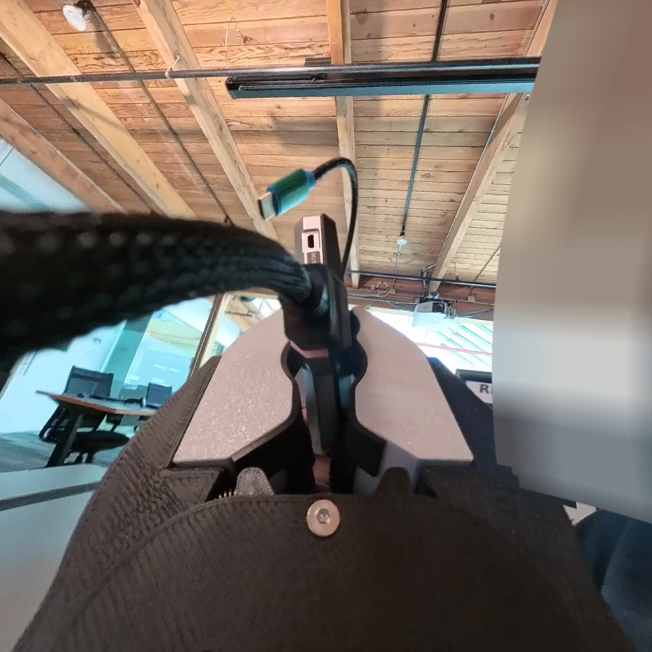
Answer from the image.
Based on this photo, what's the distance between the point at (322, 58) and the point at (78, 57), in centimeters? Somewhere around 220.7 centimeters.
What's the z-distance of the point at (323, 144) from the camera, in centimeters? Close to 271.2 centimeters.
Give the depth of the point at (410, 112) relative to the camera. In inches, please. Roughly 90.4 inches from the viewpoint.
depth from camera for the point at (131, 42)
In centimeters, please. I'd say 222.6 centimeters.
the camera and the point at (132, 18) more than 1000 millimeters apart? Yes
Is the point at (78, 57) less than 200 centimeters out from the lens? No
